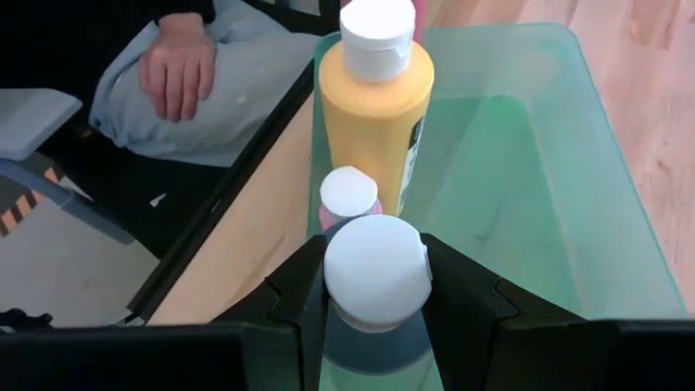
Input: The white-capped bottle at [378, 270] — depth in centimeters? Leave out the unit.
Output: 8.5
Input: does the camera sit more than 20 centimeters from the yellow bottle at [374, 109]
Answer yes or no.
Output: no
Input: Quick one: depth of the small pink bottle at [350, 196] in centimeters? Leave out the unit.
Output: 16.4
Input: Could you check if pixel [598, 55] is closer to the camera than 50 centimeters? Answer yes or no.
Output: yes
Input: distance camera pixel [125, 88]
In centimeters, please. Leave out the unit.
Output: 53.6
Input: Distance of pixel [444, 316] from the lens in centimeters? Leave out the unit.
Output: 8.2
